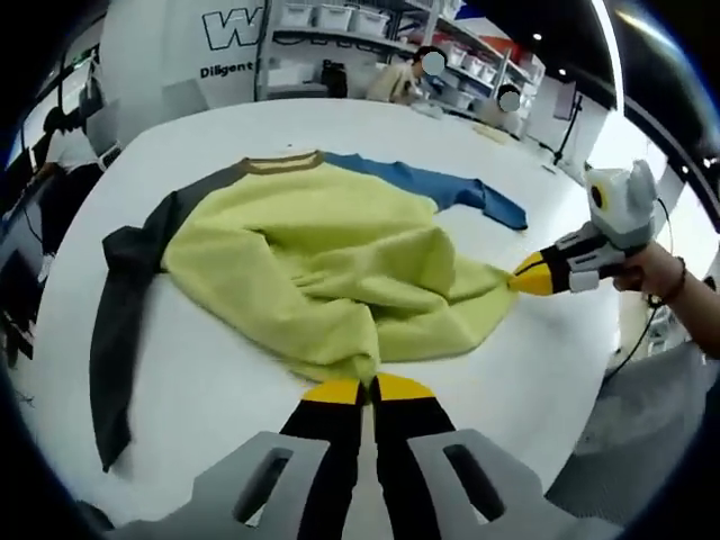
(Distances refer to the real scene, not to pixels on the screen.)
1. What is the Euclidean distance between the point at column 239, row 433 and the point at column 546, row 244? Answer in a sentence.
Measured point to point, the point at column 239, row 433 and the point at column 546, row 244 are 18.6 inches apart.
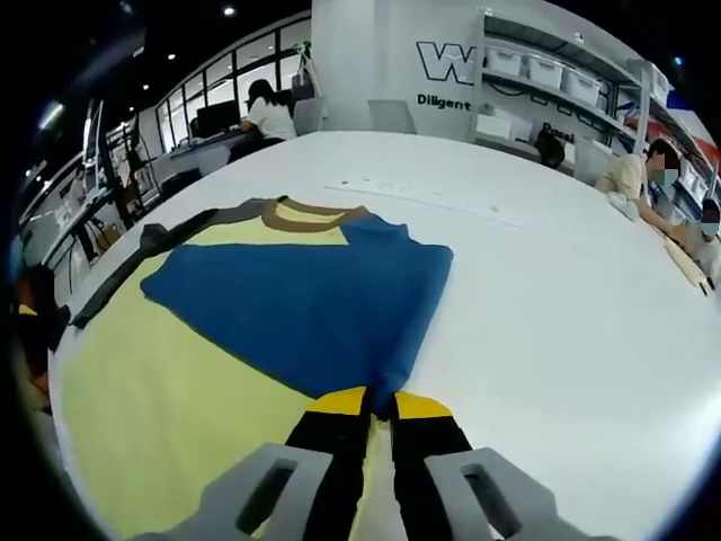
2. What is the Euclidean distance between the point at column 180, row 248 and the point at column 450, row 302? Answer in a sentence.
Measured point to point, the point at column 180, row 248 and the point at column 450, row 302 are 11.8 inches apart.
